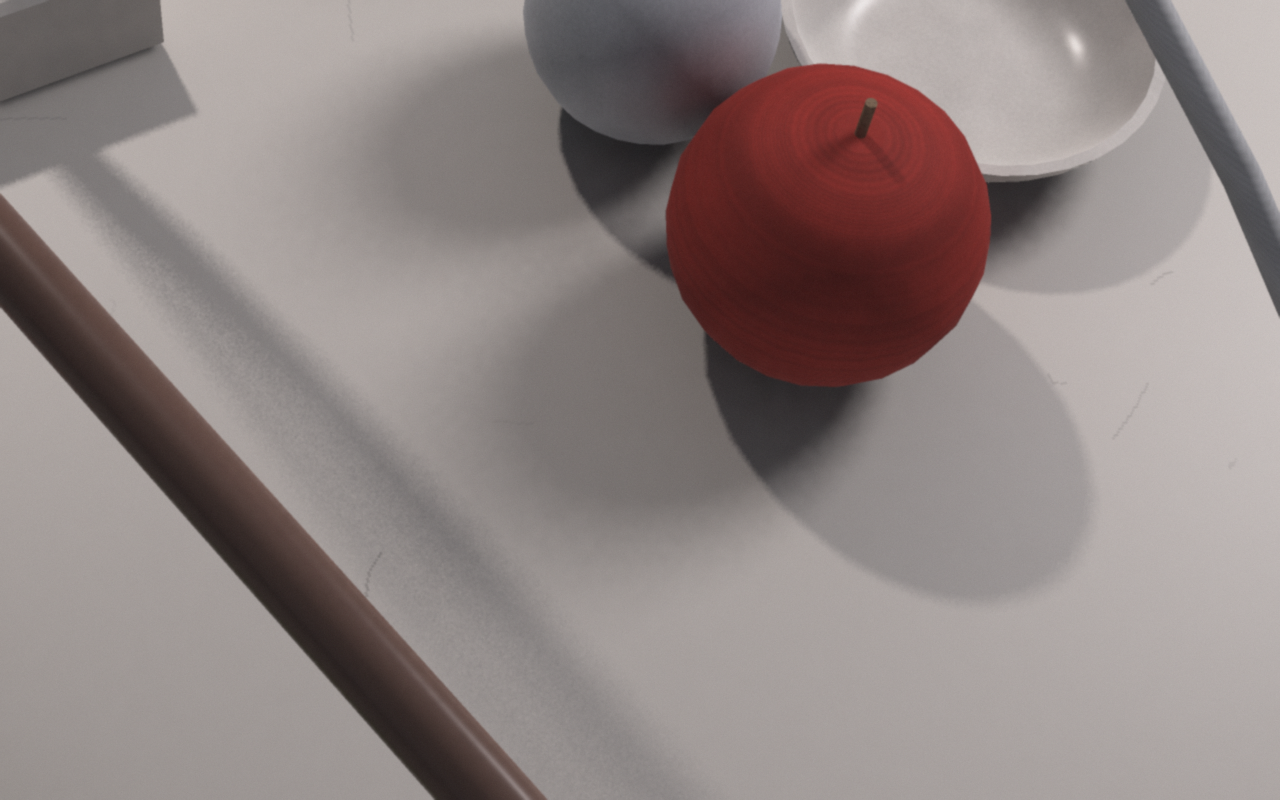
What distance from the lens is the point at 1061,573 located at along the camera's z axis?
463mm

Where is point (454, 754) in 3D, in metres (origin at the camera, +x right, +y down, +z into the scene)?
(-0.018, 0.034, 0.199)

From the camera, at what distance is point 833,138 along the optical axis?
433 mm

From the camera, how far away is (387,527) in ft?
1.464

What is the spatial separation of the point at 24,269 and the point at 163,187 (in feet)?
0.886

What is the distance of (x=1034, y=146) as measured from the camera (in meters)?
0.518

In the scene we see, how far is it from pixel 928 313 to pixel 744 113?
57mm

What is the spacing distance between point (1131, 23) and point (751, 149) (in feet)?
0.467

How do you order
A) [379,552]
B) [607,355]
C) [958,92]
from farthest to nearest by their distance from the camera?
[958,92], [607,355], [379,552]

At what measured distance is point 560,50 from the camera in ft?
1.549

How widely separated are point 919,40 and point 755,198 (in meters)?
0.122

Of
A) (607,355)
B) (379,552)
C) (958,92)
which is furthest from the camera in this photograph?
(958,92)

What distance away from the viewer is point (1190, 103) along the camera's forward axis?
0.714 feet

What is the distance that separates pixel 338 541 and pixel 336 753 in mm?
48

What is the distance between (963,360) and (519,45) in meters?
0.135

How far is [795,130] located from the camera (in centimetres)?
43.5

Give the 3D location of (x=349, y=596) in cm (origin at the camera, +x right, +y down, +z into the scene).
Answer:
(-2.9, 1.9, 20.5)

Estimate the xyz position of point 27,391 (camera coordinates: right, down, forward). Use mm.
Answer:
(-132, -2, 451)

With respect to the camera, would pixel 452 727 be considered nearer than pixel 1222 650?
Yes

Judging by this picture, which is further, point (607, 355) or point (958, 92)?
point (958, 92)

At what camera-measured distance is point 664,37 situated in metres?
0.462

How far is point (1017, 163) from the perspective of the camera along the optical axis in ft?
1.674
